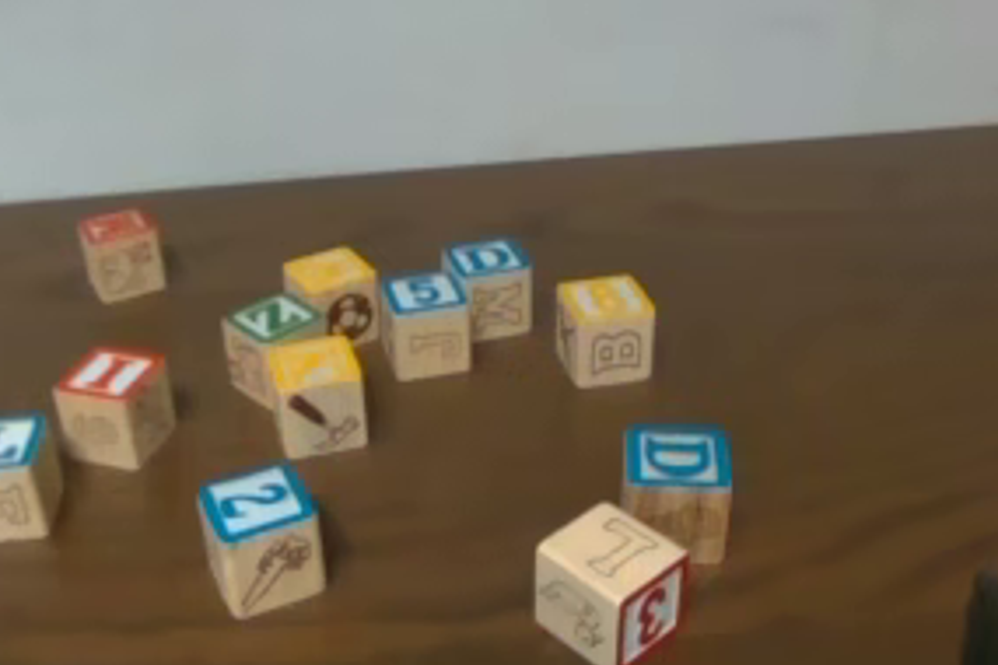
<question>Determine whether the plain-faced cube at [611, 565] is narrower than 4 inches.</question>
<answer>Yep.</answer>
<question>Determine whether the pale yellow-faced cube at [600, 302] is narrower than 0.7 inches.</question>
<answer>Nope.</answer>
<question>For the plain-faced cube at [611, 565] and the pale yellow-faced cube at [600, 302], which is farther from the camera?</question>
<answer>The pale yellow-faced cube.</answer>
